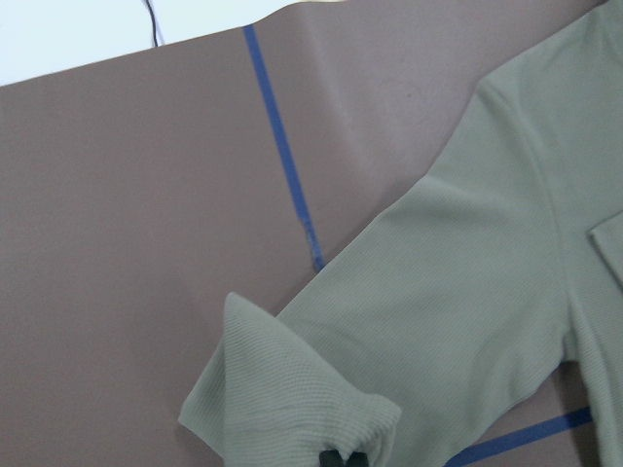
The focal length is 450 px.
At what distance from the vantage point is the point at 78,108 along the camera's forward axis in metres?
0.40

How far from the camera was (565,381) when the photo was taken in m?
0.33

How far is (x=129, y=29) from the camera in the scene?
0.56 meters

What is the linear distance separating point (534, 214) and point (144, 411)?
340 millimetres

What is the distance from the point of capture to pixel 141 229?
37.0 centimetres

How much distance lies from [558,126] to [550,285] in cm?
14.4

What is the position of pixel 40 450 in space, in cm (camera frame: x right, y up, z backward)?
(-19.3, -15.3, -32.0)

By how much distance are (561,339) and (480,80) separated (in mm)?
232

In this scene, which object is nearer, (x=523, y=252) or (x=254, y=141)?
(x=523, y=252)

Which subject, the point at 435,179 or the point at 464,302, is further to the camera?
the point at 435,179

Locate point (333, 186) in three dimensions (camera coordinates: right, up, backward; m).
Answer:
(0.018, 0.042, -0.380)

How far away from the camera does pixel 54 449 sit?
32.1 centimetres

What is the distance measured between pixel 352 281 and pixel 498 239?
12.4 centimetres

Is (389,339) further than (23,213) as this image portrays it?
No

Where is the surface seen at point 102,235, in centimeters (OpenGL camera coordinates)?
(-17.0, 0.0, -36.8)

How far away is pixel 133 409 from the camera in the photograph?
328 mm

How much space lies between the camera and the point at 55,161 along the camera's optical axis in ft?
1.27

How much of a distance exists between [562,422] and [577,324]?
7.2 centimetres

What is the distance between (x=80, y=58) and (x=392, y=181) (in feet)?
1.35

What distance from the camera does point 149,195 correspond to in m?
0.38

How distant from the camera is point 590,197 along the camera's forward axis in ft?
1.23
